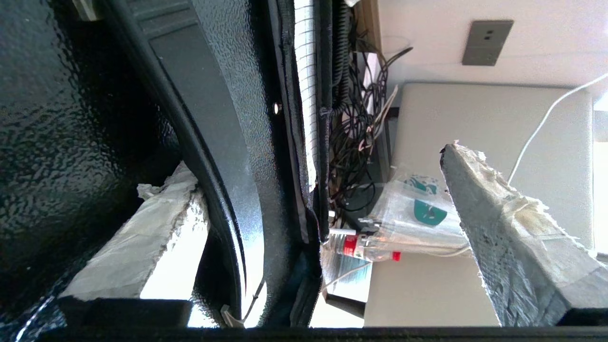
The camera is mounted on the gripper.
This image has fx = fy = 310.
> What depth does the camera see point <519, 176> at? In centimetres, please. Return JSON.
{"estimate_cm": 80.0}
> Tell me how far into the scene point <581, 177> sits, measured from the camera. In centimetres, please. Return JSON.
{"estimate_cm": 77.4}
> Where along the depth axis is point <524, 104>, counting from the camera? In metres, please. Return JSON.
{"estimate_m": 0.840}
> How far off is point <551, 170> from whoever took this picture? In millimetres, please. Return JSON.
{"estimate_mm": 790}
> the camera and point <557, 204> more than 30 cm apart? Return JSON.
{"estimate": true}
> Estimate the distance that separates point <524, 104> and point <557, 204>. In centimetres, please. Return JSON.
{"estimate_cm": 27.6}
